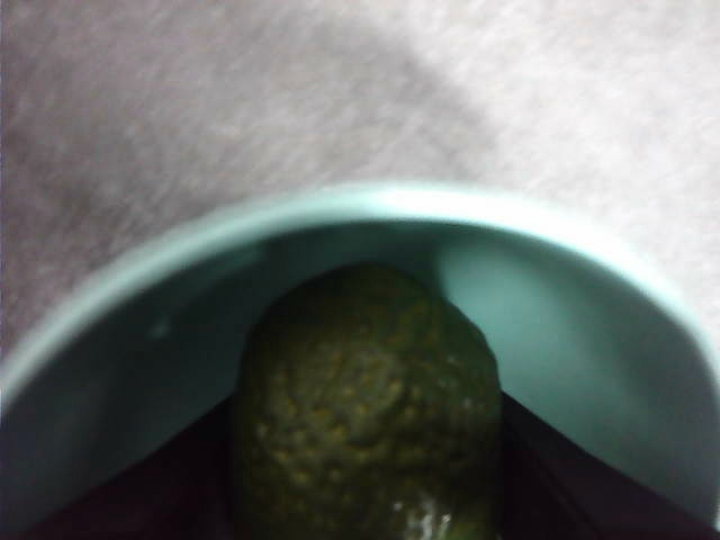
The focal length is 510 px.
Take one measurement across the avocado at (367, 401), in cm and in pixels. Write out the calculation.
Actual size ≈ 4.5 cm
Edges: (234, 401), (501, 401)
Size in pixels = 501 - 234 = 267 px
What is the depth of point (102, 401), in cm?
11.7
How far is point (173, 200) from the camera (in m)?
0.115
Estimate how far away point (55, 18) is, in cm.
10.1
